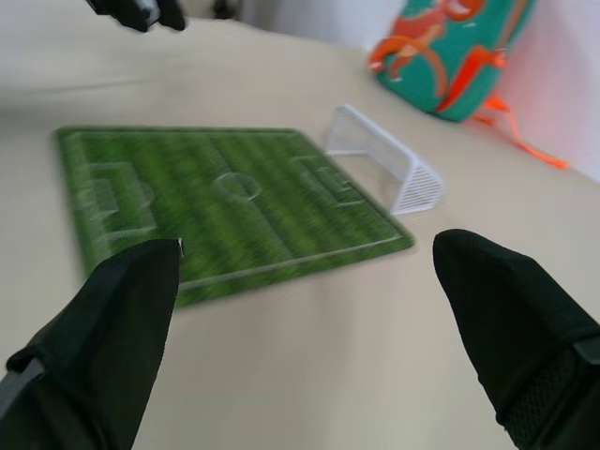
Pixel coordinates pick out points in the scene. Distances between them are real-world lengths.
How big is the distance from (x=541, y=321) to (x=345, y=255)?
0.19 m

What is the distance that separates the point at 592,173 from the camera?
577mm

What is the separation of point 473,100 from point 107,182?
547mm

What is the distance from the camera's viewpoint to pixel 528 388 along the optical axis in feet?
0.22

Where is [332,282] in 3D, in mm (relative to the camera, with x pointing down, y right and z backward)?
(36, 23, -231)

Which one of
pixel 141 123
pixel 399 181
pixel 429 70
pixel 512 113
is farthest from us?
pixel 512 113

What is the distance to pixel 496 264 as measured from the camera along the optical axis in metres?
0.07

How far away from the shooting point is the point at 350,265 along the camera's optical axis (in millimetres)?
248

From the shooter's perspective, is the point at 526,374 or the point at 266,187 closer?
the point at 526,374

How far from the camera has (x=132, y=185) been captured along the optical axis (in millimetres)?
255

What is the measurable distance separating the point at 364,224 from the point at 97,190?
193mm

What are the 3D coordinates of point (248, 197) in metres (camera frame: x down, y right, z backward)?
(-0.021, -0.035, -0.281)

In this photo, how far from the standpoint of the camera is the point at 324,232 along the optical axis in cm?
27.0

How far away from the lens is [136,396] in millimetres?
73

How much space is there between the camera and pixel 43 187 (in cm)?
23.0

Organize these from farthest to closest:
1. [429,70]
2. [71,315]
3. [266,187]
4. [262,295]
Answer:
1. [429,70]
2. [266,187]
3. [262,295]
4. [71,315]

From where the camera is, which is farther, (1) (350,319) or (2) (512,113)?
(2) (512,113)

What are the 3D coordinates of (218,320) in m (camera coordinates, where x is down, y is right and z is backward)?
(0.048, -0.039, -0.187)

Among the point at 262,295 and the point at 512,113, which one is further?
the point at 512,113

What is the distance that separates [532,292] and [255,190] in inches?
9.44

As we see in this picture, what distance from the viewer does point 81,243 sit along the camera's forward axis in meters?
0.20
